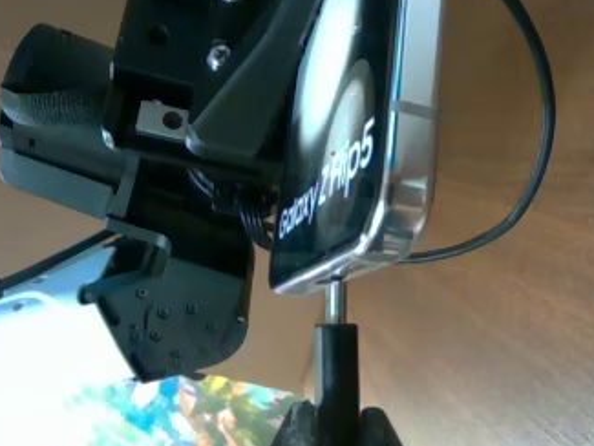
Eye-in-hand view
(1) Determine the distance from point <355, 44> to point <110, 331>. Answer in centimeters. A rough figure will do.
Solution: 23 cm
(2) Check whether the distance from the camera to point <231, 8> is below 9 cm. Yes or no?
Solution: no
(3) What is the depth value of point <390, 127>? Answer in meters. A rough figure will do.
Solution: 0.07 m
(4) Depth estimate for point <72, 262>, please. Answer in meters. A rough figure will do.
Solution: 0.31 m
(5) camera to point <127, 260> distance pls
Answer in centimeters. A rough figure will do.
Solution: 30 cm
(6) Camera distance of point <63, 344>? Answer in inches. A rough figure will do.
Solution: 12 in
